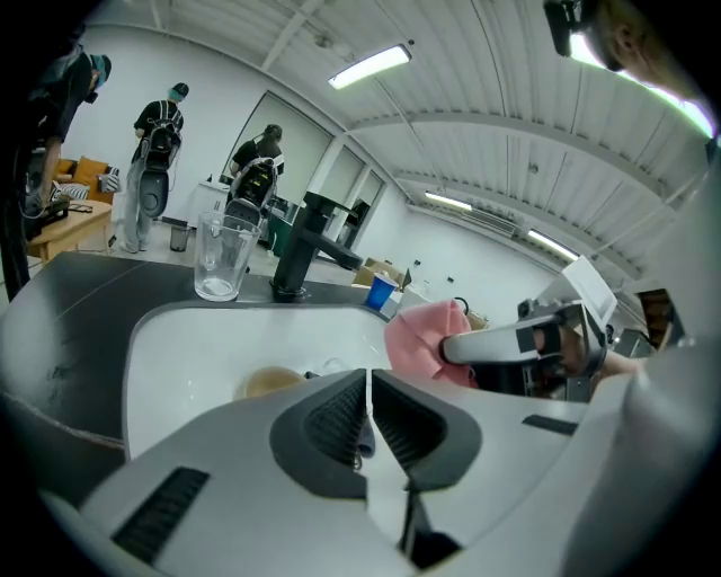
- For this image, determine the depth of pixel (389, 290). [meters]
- The depth is 0.45 metres.
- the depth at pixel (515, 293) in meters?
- I'd say 3.29 metres.
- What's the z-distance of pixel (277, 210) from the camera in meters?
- Roughly 3.08 metres from the viewpoint.
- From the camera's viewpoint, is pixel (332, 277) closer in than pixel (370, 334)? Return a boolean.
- False
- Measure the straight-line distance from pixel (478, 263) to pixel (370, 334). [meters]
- I get 4.65 metres.
